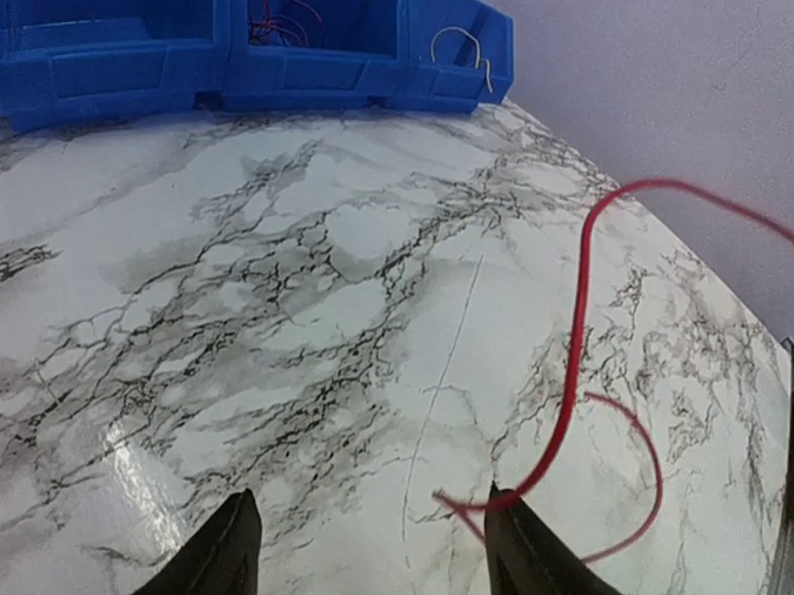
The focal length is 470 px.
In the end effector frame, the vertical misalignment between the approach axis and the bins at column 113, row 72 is 10.0 centimetres up.
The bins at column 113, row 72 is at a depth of 22.6 centimetres.
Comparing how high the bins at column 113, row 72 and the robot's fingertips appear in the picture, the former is higher.
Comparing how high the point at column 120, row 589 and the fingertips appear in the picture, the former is lower.
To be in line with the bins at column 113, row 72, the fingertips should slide 15.0 centimetres left.
